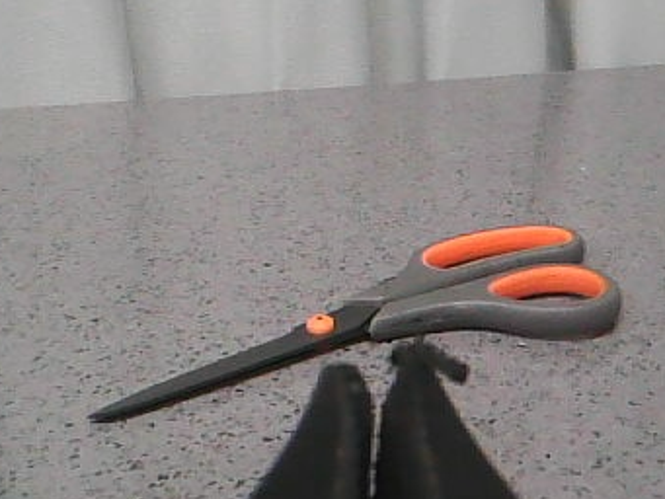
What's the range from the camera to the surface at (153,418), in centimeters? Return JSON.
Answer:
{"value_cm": 30.2}
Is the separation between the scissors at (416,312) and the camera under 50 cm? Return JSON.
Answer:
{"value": true}
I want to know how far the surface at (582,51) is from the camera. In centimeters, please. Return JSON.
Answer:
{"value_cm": 67.7}
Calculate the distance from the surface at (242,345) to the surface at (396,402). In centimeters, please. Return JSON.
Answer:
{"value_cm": 24.1}
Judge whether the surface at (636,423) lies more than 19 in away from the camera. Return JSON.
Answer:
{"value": false}
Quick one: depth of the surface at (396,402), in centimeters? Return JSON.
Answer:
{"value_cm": 10.2}
